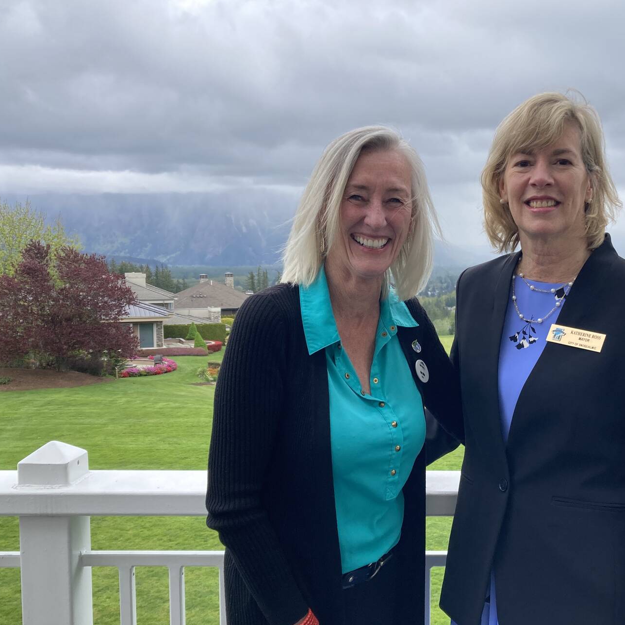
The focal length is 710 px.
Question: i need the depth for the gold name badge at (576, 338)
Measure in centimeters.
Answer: 107.5

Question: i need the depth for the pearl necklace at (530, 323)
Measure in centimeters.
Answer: 112.8

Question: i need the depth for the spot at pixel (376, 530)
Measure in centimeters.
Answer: 111.5

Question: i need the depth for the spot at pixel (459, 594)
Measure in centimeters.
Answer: 115.3

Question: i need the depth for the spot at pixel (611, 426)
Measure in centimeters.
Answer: 106.1

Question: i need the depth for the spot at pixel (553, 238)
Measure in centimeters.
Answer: 111.1

